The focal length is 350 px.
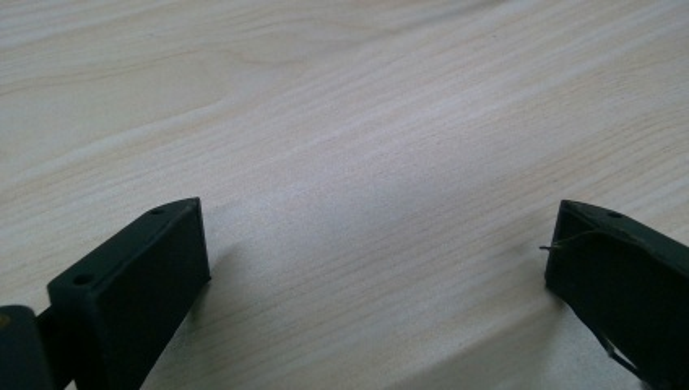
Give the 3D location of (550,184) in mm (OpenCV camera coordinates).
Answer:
(65, -3, 111)

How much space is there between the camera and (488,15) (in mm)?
144

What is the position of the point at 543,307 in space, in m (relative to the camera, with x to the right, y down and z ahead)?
(0.055, 0.031, 0.096)

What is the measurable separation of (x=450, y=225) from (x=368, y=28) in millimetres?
87

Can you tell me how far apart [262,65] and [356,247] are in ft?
0.262

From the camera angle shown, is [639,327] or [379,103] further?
[379,103]

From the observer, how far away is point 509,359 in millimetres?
91

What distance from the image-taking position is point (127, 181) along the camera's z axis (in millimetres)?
115

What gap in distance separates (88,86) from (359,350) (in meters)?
0.135

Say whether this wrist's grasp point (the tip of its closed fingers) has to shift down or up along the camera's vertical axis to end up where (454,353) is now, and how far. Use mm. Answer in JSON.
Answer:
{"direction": "down", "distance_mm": 34}

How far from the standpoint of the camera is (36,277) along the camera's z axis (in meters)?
0.102

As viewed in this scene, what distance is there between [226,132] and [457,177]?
79mm

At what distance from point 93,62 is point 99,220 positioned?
69 mm

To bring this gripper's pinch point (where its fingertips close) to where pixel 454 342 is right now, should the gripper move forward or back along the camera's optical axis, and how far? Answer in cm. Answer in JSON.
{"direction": "back", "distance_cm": 2.0}

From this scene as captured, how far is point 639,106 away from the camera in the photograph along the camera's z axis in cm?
12.3

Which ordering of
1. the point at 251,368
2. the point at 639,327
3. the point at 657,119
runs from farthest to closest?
the point at 657,119 → the point at 251,368 → the point at 639,327

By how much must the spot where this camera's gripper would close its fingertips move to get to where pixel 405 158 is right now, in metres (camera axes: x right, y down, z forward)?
(0.010, -0.020, 0.003)

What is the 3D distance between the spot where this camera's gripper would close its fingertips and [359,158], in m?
0.020

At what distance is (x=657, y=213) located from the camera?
4.20 inches

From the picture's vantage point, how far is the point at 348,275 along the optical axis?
0.101m

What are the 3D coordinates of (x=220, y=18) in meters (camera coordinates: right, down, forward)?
(-0.052, -0.074, 0.146)

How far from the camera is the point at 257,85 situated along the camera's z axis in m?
0.131

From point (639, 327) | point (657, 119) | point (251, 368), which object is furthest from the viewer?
point (657, 119)

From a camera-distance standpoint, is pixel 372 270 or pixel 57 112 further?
pixel 57 112

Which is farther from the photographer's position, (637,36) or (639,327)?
(637,36)

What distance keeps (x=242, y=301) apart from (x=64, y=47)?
0.129m

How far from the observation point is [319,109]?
0.411ft
